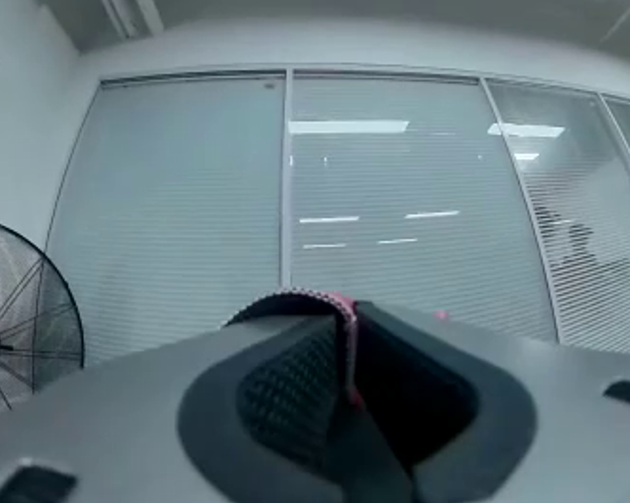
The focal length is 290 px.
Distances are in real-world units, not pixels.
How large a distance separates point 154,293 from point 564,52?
291.4 centimetres

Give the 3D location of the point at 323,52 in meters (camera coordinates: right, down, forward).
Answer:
(0.028, -0.993, 1.207)

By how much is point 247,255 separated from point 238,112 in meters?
0.631

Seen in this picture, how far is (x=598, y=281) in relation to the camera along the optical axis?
1.010 m

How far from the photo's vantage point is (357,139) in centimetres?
112.8

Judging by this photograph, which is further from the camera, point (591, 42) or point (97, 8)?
point (591, 42)

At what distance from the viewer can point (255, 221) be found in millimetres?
1058

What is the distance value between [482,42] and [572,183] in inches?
40.36

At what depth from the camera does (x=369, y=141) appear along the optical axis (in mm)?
1128

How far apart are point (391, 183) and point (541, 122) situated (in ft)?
3.327

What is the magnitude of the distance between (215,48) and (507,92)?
1.635 metres

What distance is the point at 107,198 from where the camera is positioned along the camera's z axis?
1053 millimetres

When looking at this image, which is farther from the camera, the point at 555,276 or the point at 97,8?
the point at 97,8

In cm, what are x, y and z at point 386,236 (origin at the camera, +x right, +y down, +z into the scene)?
(26.4, -5.1, 105.4)

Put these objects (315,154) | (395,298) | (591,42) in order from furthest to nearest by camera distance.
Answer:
(591,42) → (315,154) → (395,298)

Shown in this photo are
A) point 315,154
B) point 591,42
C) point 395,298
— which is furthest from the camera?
point 591,42

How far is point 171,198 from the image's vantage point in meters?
1.064

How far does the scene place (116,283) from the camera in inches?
39.24

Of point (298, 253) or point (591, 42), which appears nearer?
point (298, 253)

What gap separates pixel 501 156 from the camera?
112.7cm

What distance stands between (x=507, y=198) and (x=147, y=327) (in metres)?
1.516

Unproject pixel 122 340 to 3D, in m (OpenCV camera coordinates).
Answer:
(-0.682, 0.347, 0.961)

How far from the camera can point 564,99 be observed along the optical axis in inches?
48.10
